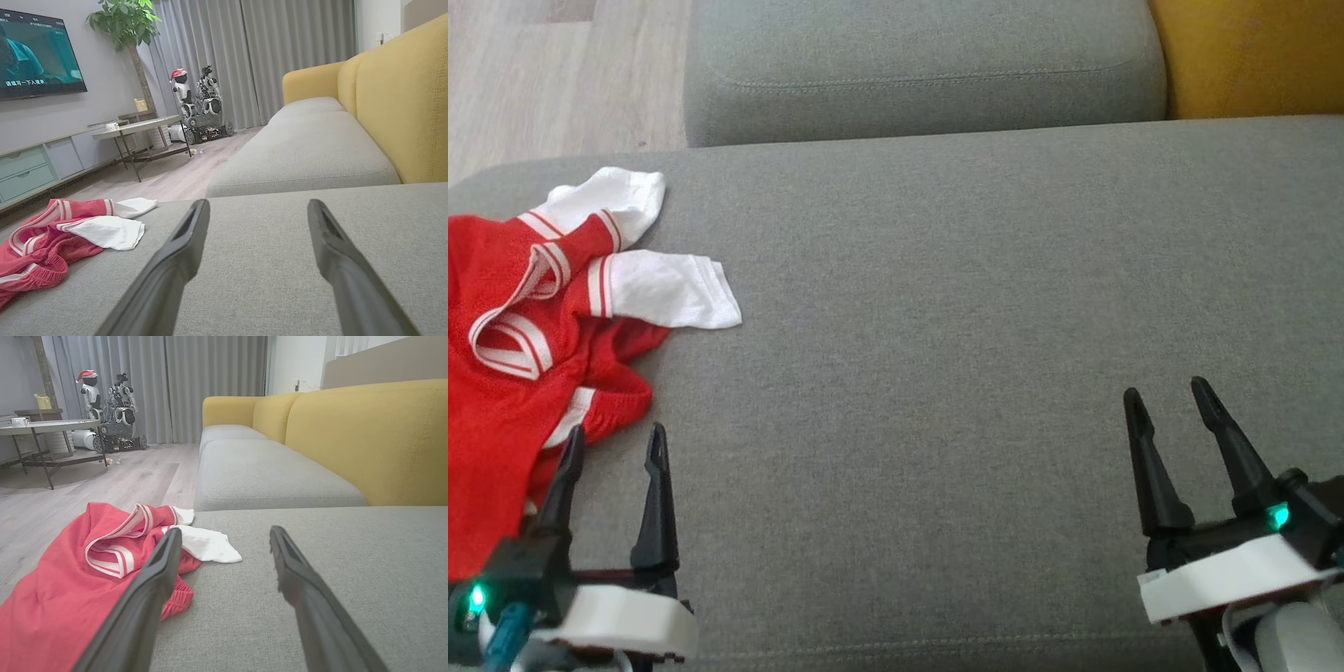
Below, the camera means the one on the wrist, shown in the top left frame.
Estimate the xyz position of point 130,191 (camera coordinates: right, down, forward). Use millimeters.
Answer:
(-728, 191, 2055)

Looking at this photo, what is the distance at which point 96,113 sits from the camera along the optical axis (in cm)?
309.9

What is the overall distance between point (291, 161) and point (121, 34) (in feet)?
11.113

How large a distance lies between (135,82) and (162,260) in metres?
4.056

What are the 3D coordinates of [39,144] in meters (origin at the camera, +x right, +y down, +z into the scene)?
(-1.451, -0.182, 2.141)

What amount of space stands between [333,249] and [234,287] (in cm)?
22.5

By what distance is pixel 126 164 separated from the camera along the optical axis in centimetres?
297.6

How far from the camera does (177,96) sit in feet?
12.623

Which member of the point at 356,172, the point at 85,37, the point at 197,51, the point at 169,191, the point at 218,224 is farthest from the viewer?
the point at 197,51

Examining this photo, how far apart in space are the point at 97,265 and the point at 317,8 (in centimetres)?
384.7

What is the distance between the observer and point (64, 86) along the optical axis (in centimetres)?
270.3

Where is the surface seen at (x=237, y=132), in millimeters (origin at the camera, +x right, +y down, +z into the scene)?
(206, -538, 3820)

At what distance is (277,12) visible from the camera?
3386mm

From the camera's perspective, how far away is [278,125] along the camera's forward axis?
135.9cm

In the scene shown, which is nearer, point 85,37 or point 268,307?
point 268,307

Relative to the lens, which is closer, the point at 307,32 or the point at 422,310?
the point at 422,310

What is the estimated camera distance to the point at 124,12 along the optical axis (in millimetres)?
3153

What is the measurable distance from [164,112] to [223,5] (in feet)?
5.796

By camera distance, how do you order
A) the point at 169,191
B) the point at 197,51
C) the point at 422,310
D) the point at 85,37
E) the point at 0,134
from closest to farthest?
1. the point at 422,310
2. the point at 169,191
3. the point at 0,134
4. the point at 85,37
5. the point at 197,51

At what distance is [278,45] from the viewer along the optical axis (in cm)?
350.2

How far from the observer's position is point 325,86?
8.637 ft

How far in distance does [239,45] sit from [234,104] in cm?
81.8

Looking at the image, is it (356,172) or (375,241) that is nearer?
(375,241)
